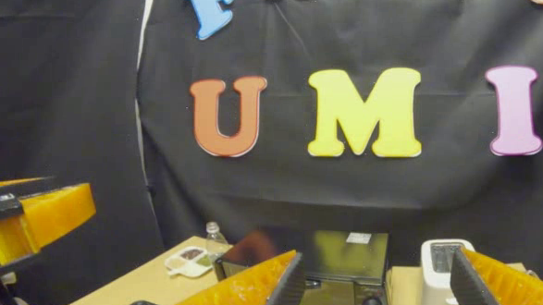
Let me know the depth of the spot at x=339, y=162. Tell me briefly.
Looks like 89.6 centimetres.
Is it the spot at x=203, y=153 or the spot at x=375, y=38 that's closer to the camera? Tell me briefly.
The spot at x=375, y=38 is closer to the camera.
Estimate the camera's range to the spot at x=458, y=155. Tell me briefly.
Estimated at 72.2 centimetres.
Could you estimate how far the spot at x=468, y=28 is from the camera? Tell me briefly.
The depth is 68.7 centimetres.
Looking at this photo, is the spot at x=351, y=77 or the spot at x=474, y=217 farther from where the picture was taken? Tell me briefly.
The spot at x=351, y=77 lies farther out.
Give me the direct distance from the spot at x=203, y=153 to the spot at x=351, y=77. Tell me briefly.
That's roughly 61.0 centimetres.
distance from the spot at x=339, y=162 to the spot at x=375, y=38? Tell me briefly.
Roughly 46.1 centimetres in a straight line.
